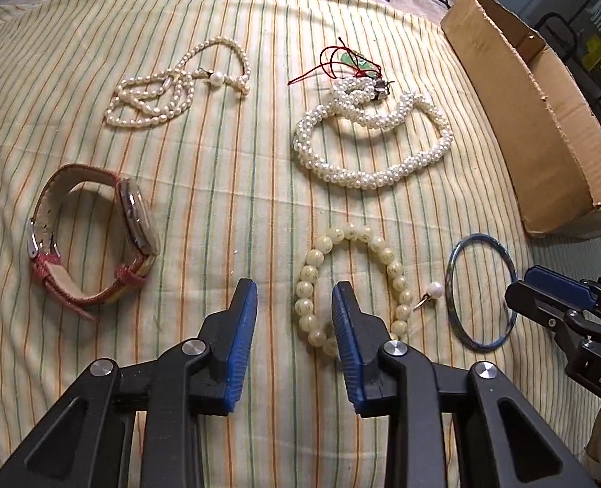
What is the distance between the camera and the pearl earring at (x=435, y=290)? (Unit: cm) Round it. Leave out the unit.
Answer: 15
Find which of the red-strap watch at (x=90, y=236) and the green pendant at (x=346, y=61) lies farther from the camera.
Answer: green pendant
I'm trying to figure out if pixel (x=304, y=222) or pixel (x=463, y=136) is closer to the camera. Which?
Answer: pixel (x=304, y=222)
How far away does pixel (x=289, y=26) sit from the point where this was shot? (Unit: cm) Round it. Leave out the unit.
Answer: 18
